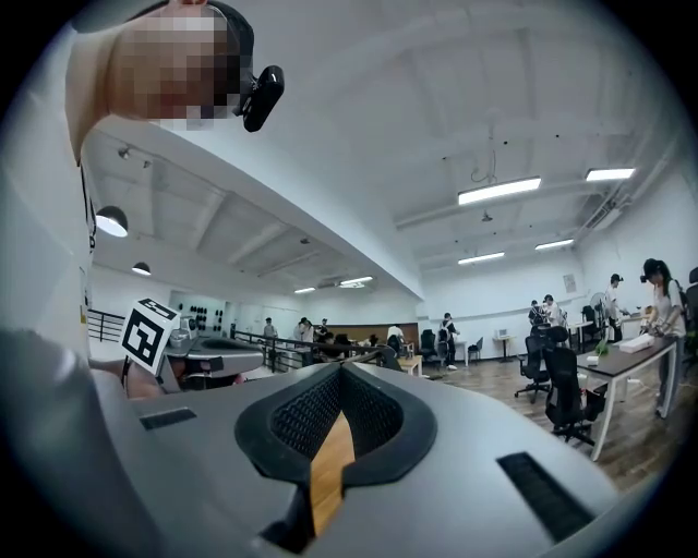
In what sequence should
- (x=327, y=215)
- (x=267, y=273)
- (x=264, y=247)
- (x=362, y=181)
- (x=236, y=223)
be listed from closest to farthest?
(x=327, y=215) → (x=362, y=181) → (x=236, y=223) → (x=264, y=247) → (x=267, y=273)

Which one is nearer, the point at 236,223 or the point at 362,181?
the point at 362,181

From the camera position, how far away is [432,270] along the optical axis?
540.9 cm

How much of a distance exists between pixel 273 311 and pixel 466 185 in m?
6.66

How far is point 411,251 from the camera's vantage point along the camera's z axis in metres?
4.54

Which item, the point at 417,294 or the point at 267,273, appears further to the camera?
the point at 267,273

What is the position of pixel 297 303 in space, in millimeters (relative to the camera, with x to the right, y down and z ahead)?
(-1929, 921, 6041)

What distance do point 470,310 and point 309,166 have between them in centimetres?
560.2

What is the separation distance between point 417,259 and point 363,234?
3322 mm

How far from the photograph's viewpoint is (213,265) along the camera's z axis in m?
5.12

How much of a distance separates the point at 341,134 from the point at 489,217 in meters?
2.54

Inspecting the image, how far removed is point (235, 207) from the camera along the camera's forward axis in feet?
9.93

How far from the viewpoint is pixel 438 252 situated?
447.2cm

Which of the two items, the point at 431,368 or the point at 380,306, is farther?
the point at 380,306

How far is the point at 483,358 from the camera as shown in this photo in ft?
12.81

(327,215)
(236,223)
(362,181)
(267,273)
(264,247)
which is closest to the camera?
(327,215)

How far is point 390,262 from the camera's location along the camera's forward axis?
276.4 centimetres

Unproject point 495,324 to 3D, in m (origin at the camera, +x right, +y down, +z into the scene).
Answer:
(4.428, 1.360, 3.918)

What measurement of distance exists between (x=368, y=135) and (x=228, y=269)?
6.28 meters

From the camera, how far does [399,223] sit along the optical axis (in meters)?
3.39

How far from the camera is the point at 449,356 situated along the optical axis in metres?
4.14

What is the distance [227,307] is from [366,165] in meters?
6.60

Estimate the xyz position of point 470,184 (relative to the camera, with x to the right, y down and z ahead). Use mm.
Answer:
(2192, -1698, 2333)
